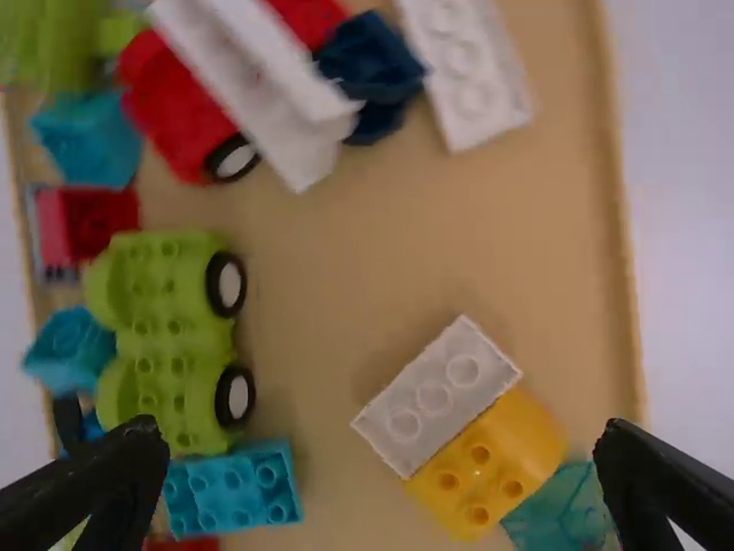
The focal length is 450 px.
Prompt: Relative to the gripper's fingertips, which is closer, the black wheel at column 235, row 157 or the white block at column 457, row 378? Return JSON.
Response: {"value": "white block"}

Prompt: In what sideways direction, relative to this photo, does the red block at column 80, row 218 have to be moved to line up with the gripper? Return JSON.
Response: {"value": "right"}

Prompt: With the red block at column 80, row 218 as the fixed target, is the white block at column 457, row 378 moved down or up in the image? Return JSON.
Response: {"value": "up"}

